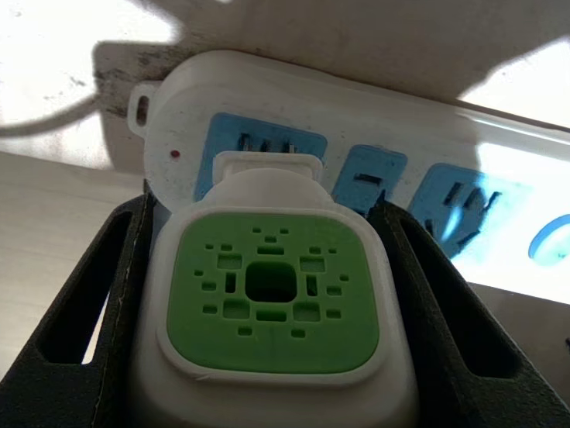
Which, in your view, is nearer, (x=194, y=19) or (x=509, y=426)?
(x=509, y=426)

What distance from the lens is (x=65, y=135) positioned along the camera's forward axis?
0.190m

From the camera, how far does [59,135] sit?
0.190m

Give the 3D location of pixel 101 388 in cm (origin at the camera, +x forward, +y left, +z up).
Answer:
(6.9, 2.6, -2.5)

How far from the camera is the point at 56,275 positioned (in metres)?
1.243

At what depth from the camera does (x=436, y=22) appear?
0.529 feet

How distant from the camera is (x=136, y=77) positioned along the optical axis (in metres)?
0.173

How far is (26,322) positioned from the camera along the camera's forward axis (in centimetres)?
136.3

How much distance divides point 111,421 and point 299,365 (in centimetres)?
2.8

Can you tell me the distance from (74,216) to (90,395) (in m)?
1.163

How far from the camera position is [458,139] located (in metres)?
0.157

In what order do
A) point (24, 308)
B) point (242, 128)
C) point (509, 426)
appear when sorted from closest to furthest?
point (509, 426)
point (242, 128)
point (24, 308)

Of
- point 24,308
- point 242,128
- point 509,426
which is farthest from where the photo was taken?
point 24,308

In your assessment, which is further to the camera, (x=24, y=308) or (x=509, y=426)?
(x=24, y=308)

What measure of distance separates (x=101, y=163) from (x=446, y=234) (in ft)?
0.430

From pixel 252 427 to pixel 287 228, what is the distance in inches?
1.40

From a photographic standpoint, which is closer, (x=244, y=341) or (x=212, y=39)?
(x=244, y=341)

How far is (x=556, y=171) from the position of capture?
0.165 m

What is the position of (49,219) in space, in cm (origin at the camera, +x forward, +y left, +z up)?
(113.8, 55.3, -1.3)

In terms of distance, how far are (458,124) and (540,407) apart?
10.4cm

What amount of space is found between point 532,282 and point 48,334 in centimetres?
16.3

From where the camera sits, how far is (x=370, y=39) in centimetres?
16.5

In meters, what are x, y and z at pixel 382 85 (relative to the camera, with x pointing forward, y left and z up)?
(0.174, -0.031, 0.042)
